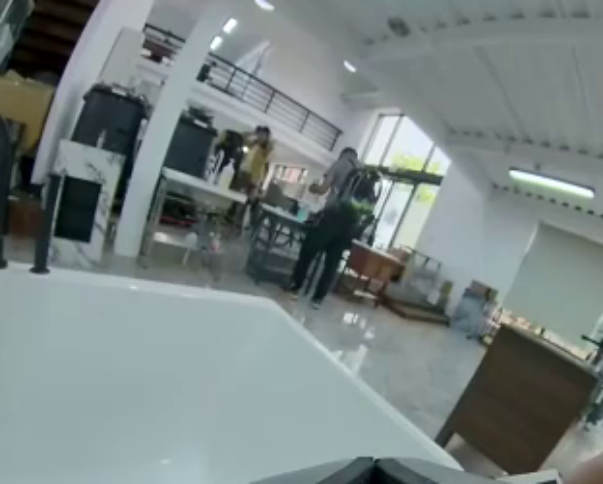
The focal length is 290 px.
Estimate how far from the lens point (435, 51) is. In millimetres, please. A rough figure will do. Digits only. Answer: 2370
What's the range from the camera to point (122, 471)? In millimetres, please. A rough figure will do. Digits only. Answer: 565
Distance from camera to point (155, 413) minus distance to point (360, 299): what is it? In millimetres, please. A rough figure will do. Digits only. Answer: -3379
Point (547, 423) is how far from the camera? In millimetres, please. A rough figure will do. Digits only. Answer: 711
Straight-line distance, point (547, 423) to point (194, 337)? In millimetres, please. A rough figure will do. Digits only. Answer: 1266
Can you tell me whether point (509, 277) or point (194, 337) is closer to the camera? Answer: point (194, 337)
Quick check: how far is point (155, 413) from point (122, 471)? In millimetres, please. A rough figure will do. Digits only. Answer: 182
